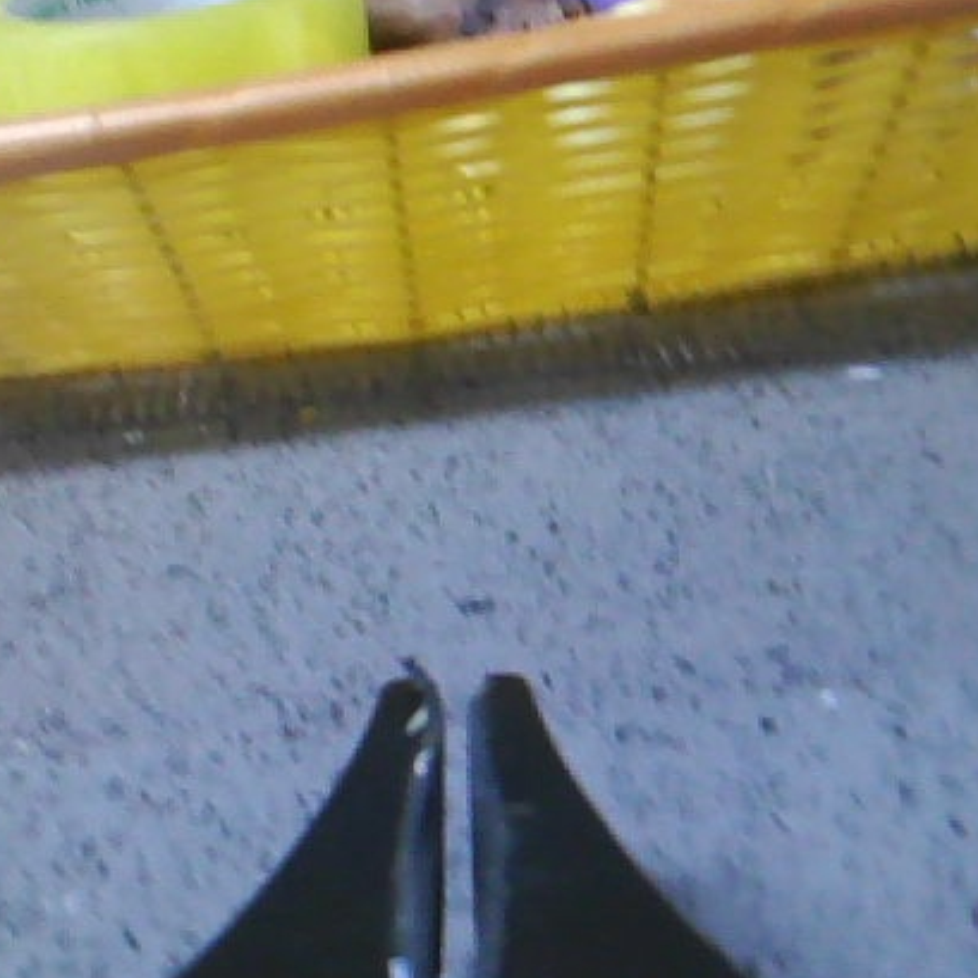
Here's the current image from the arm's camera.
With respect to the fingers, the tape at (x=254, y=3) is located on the left.
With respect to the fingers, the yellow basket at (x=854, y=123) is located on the right.
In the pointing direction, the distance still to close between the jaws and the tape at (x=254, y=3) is 21.3 cm.
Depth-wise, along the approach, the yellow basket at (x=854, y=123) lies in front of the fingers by 11.4 cm.
